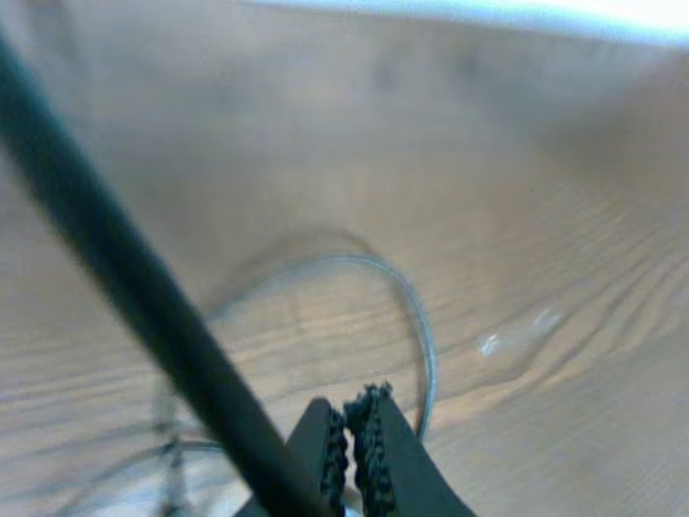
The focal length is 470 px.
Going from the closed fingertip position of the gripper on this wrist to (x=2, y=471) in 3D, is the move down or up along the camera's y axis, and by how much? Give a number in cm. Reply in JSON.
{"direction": "down", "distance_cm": 6.0}

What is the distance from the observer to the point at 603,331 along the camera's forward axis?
0.383m

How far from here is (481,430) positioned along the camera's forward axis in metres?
0.309

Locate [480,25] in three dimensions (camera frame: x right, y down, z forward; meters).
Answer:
(0.125, -0.215, 0.425)

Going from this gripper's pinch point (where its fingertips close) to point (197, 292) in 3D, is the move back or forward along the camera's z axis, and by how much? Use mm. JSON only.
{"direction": "forward", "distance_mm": 163}

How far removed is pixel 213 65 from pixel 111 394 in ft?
0.674

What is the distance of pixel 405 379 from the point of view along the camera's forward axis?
0.972 ft

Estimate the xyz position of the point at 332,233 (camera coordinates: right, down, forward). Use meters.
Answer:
(-0.008, -0.016, 0.303)

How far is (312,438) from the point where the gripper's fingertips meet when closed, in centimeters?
2.2

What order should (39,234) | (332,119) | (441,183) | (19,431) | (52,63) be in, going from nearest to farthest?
(19,431) → (39,234) → (52,63) → (332,119) → (441,183)

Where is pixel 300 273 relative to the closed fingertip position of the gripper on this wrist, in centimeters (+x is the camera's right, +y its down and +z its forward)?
(-2.7, -2.5, 19.2)

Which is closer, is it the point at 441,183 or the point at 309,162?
the point at 309,162

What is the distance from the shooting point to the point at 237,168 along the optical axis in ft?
0.944

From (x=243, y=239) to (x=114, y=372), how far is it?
0.099 m

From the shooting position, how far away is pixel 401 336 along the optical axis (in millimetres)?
304

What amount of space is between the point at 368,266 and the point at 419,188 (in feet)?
0.256

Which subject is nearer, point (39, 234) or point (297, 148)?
point (39, 234)

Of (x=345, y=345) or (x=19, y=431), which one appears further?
(x=345, y=345)

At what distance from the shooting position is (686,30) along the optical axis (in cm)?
60.0

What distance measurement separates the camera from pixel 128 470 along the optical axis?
0.733 ft

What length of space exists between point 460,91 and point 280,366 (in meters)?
0.272

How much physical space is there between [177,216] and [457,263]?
193mm

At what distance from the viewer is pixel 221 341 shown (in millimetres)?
257

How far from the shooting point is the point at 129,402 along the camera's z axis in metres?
0.231

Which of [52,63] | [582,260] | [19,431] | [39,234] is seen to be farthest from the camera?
[582,260]

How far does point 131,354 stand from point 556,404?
0.957ft

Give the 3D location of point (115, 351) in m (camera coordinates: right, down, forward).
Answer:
(-0.115, 0.046, 0.234)
